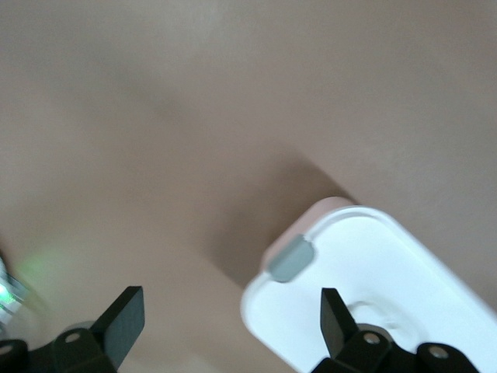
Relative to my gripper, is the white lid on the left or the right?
Right.
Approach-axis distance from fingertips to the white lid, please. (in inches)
8.1 inches.
